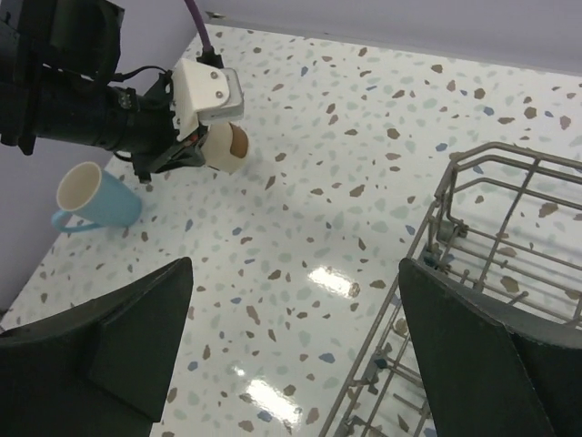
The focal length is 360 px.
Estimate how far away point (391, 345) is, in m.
0.42
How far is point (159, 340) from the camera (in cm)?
11.4
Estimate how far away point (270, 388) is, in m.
0.44
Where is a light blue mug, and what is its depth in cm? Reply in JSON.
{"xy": [91, 202], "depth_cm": 51.6}
